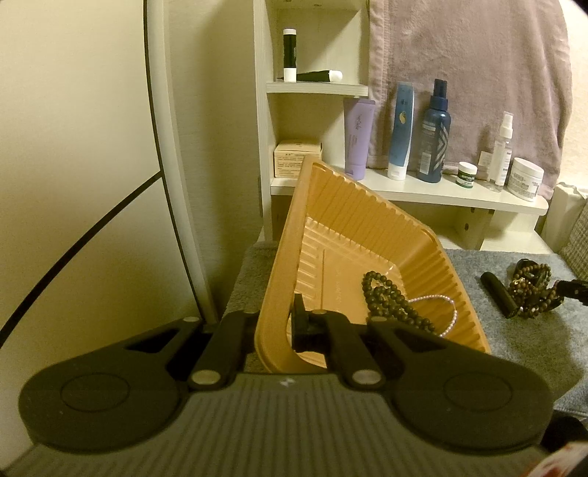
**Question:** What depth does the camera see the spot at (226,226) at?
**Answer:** 517 millimeters

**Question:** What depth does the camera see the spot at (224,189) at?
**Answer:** 477 millimeters

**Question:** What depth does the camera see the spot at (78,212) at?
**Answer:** 232 millimeters

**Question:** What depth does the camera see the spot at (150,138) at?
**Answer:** 363 millimeters

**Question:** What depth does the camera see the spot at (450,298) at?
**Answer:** 242 millimeters

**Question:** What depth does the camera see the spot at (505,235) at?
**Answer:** 406 millimeters

